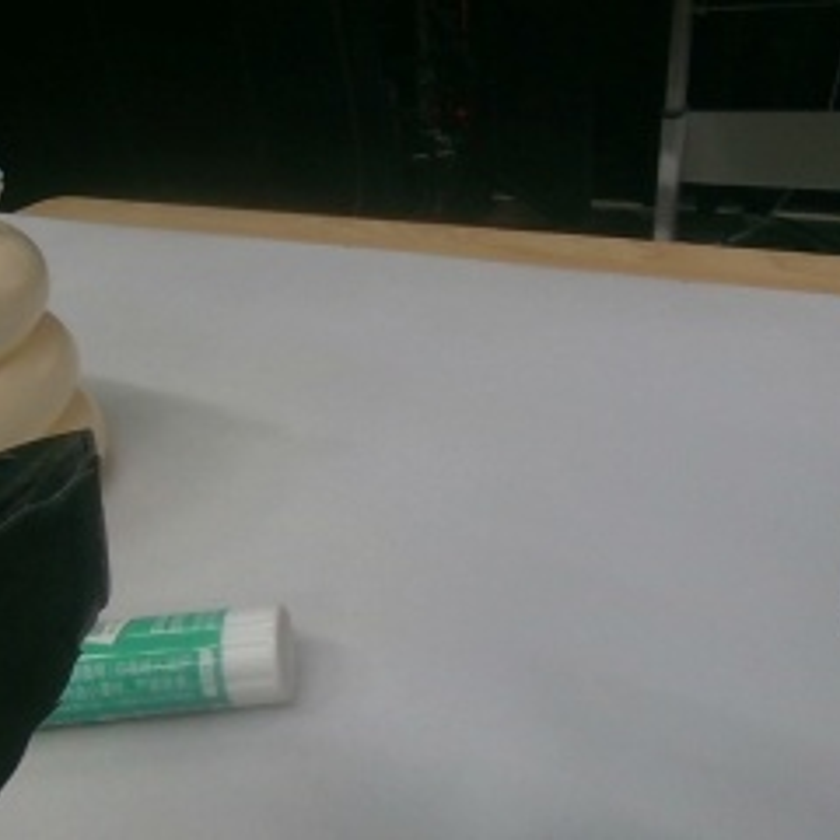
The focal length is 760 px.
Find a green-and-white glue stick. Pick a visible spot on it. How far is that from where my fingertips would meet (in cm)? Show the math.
Where the fingertips would meet: pixel (458, 464), depth ≈ 11.2 cm
Green-and-white glue stick: pixel (190, 659), depth ≈ 19.1 cm
Forward = object depth - fingertip depth = 19.1 - 11.2 = 7.9 cm
Right of the fingertips ≈ -6.1 cm
Down from the fingertips ≈ 5.4 cm
Total distance = √(forward² + right² + down²) = √(7.9² + (-6.1)² + 5.4²) = 11.3 cm
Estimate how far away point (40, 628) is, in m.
0.073
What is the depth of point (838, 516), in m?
0.237
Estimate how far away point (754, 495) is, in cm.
24.9
